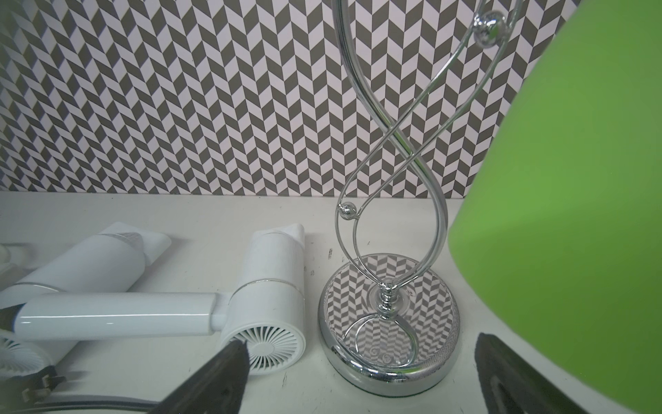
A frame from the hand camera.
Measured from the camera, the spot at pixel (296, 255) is 25cm away.
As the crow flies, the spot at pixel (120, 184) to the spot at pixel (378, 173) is 56cm.
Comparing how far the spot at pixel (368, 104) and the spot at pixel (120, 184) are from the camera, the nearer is the spot at pixel (368, 104).
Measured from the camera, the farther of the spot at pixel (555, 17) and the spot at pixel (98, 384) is the spot at pixel (555, 17).
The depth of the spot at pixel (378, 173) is 47cm.
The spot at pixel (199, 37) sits 37cm from the camera.
